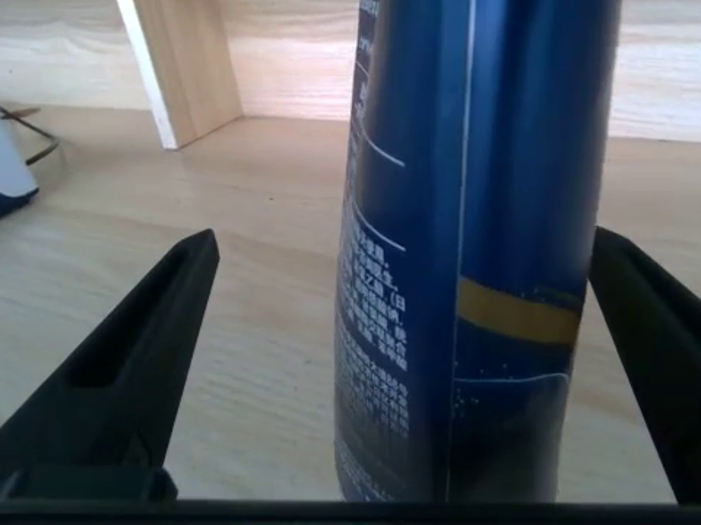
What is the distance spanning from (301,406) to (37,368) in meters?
0.134

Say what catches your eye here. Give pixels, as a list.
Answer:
- tube (473, 248)

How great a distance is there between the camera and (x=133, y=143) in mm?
479

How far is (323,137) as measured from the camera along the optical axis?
42.4 cm

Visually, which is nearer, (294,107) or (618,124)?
(618,124)

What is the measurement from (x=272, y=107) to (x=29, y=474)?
462 millimetres

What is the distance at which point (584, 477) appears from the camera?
151 millimetres

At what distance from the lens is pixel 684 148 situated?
0.311 meters

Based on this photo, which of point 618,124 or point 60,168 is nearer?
point 618,124

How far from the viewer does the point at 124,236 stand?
322 millimetres

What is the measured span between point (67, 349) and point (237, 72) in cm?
34.2

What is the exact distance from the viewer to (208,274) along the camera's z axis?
11.5 centimetres

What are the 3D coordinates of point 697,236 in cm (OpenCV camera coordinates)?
(18.3, -1.3, 24.3)

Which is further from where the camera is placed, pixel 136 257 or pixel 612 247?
pixel 136 257

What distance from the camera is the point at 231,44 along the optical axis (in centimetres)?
46.8

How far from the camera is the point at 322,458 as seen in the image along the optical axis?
0.560 ft

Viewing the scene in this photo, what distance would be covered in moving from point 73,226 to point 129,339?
0.995 ft

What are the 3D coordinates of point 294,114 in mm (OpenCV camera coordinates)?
(-56, -147, 475)
